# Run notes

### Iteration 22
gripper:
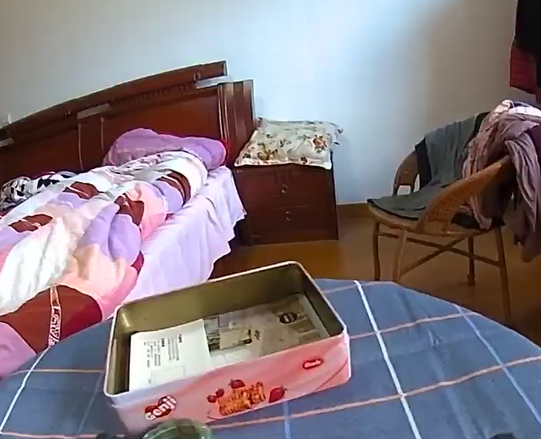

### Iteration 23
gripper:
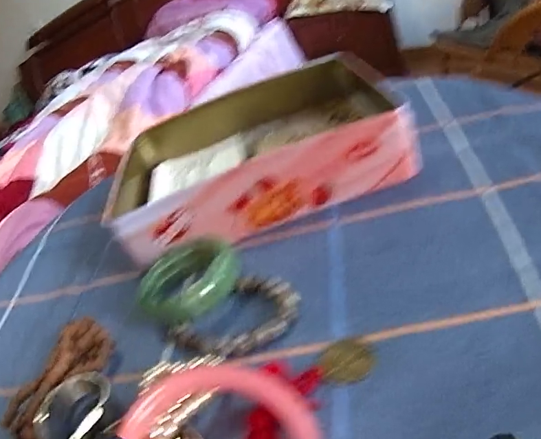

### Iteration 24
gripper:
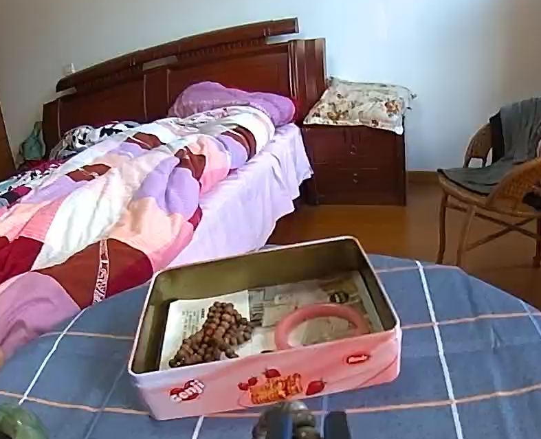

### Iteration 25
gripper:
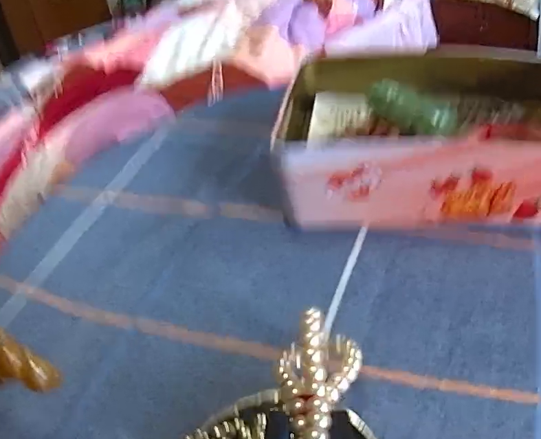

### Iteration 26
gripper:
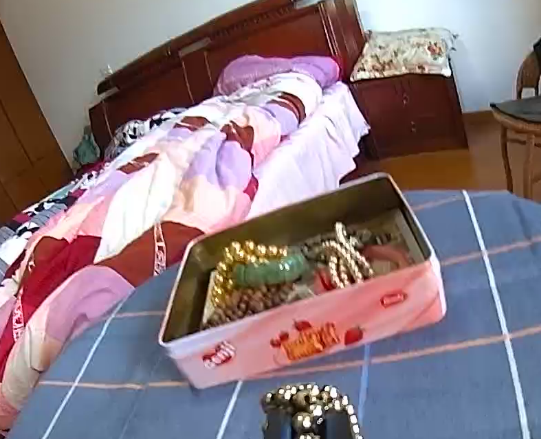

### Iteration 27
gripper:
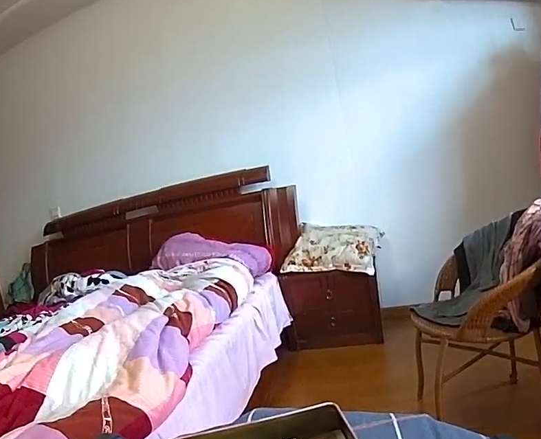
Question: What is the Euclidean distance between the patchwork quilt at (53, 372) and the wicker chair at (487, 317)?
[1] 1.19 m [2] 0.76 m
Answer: [1]

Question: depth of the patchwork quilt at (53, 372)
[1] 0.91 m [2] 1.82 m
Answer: [1]

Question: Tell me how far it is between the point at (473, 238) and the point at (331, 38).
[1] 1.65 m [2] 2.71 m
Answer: [1]

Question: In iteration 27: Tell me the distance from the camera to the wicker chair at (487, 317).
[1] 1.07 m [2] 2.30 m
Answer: [1]

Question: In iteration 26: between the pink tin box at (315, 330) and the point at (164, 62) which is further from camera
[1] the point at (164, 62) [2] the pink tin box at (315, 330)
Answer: [1]

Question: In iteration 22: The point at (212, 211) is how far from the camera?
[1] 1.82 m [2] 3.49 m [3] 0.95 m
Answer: [1]

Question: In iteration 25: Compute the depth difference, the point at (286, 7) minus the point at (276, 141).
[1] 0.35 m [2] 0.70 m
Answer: [2]

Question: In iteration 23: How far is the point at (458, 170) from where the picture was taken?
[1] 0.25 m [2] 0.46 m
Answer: [1]

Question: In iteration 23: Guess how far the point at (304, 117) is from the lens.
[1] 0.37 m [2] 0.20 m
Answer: [1]

